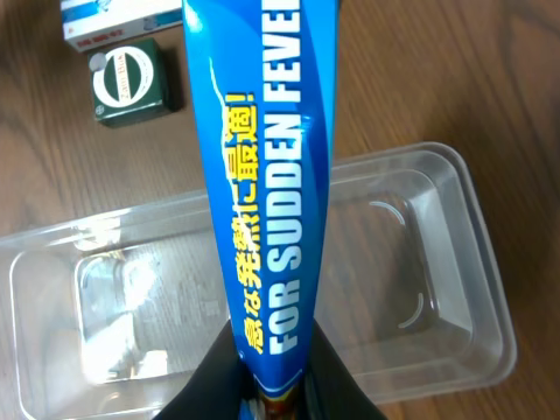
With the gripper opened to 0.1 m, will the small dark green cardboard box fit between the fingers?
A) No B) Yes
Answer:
B
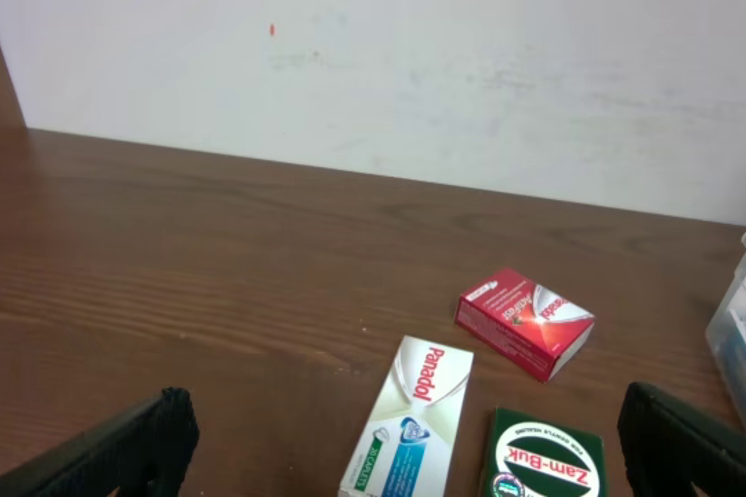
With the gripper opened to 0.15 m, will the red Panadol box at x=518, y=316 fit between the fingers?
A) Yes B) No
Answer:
A
